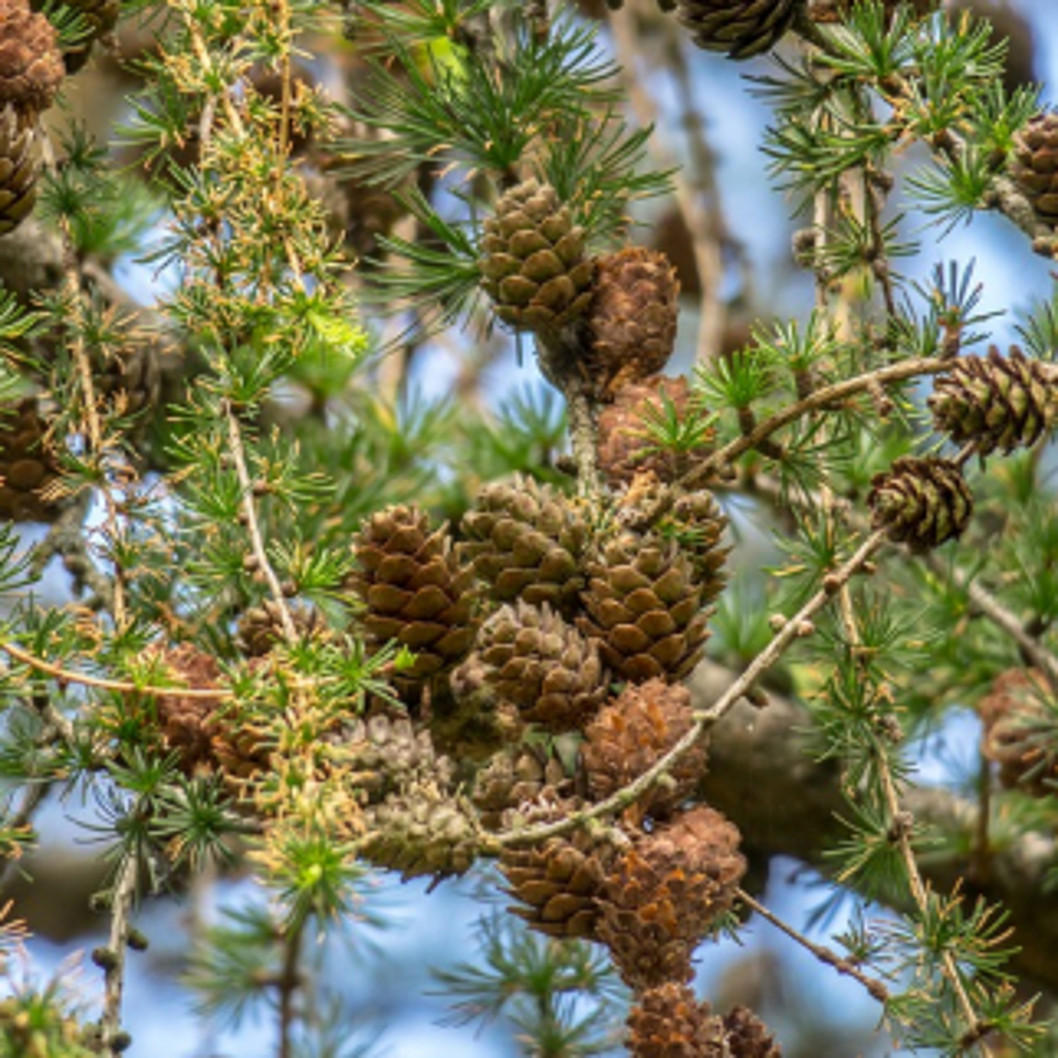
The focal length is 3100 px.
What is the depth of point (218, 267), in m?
0.525
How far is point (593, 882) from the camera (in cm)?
48.2
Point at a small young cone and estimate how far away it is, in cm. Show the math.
Pixel: (412, 589)
Opposite edges: (382, 510), (445, 668)
Size in the image = sqrt((445 - 382)^2 + (668 - 510)^2) = 170 px
True size: about 2.8 cm
Depth = focal length * true size / size in the image = 3100 * 2.8 / 170 = 51.1 cm
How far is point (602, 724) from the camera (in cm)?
49.0
